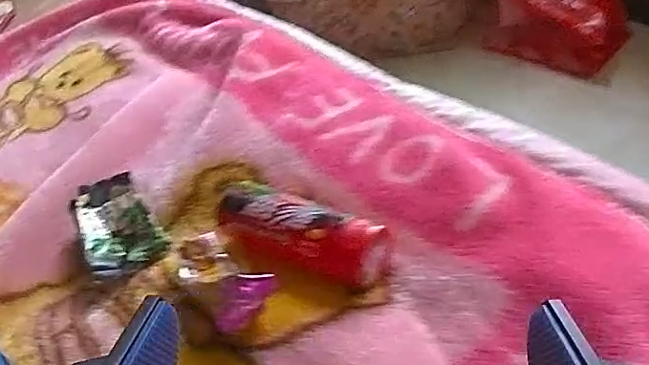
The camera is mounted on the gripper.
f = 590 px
Q1. If a divider is placed between the green-and-black wrapper seen at [118, 234] and the crinkled foil wrapper seen at [243, 306], on which side of it in the image does the green-and-black wrapper seen at [118, 234] end up, left or right?
A: left
B: right
A1. A

Q2. If the red tube and the green-and-black wrapper seen at [118, 234] traded places, would the green-and-black wrapper seen at [118, 234] then be on the right or left of the red tube in the photo?
A: right
B: left
A2. A

Q3. If detections are sorted by top-left-origin y in descending order, which comes first, the red tube or the crinkled foil wrapper seen at [243, 306]?
A: the red tube
B: the crinkled foil wrapper
A3. B

